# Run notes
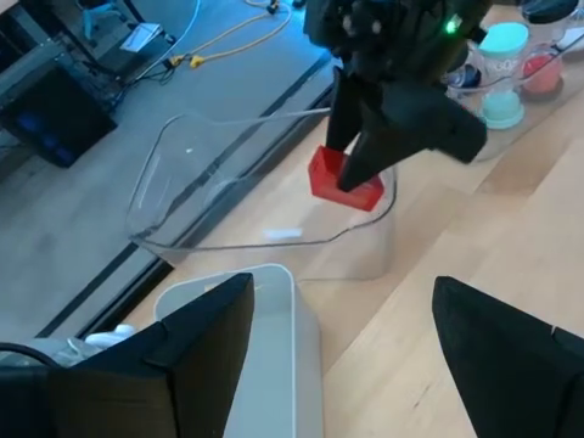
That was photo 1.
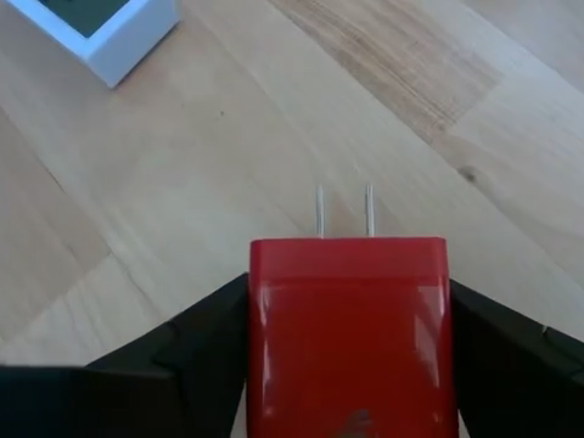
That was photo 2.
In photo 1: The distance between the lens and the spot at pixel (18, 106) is 7.6 ft.
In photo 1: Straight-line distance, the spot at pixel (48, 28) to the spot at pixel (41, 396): 10.6 ft.
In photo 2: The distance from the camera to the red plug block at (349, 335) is 0.3 ft.
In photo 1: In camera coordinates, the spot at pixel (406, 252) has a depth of 1.3 ft.
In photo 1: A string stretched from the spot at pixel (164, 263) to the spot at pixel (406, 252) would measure 1.0 ft.
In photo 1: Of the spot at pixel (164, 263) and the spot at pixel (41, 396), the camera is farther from the spot at pixel (164, 263).
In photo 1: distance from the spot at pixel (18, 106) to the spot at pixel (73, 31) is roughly 3.1 ft
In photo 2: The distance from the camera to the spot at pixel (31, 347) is 0.4 ft.
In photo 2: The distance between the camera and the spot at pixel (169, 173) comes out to 0.4 ft.
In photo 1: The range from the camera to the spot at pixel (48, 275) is 6.7 ft.
